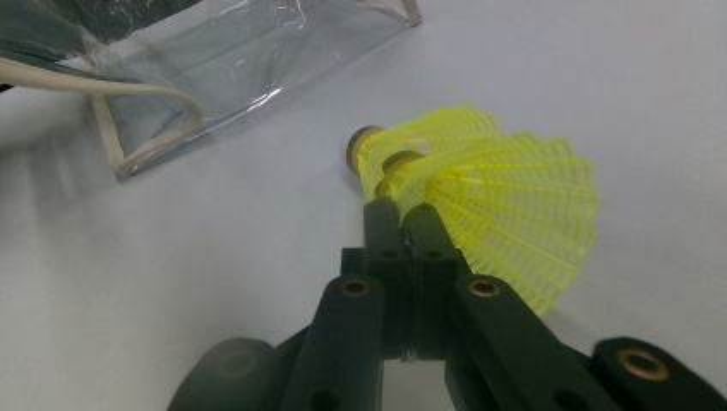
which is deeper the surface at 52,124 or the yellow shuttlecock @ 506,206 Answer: surface at 52,124
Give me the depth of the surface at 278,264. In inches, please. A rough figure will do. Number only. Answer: 7
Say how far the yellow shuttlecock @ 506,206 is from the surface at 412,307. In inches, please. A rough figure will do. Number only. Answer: 3
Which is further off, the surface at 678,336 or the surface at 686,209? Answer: surface at 686,209
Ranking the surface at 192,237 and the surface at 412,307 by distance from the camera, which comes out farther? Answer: surface at 192,237
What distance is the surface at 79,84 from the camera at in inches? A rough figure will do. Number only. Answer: 7
